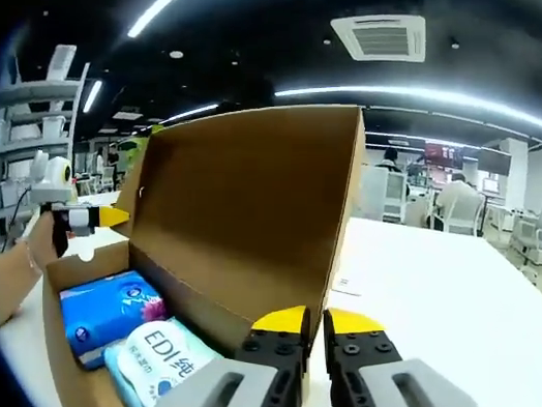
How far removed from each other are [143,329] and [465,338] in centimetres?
37.1

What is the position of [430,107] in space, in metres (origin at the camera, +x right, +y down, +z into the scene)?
(2.939, -1.911, 3.018)

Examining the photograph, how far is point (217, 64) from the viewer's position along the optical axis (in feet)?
9.55

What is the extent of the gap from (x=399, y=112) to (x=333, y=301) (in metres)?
4.92

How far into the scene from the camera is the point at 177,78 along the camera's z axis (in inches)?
127.35

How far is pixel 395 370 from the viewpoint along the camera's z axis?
0.151 ft

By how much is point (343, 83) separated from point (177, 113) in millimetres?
4035

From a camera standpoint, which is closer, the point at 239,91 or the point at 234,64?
the point at 234,64

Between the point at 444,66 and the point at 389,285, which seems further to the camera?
the point at 444,66

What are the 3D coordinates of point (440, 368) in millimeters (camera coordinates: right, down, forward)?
(172, 181, 128)

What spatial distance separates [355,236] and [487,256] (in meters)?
0.45

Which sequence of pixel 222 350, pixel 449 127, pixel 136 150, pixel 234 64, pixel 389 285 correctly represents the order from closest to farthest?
pixel 222 350 → pixel 389 285 → pixel 136 150 → pixel 234 64 → pixel 449 127

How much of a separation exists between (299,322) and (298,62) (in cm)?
341.6

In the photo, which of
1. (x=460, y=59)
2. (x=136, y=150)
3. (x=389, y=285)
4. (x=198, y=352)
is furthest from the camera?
(x=460, y=59)

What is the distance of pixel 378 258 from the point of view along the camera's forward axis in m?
0.45

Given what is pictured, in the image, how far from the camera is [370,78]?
2712mm

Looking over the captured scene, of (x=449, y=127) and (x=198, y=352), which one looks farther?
(x=449, y=127)

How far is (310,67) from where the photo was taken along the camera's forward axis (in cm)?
283.4

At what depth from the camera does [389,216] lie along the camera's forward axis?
2.16m

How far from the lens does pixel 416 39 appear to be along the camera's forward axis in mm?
1400

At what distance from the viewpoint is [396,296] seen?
29.1cm

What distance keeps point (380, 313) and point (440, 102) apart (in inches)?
163.56

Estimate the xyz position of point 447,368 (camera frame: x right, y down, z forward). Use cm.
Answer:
(18.1, 18.2, 12.3)
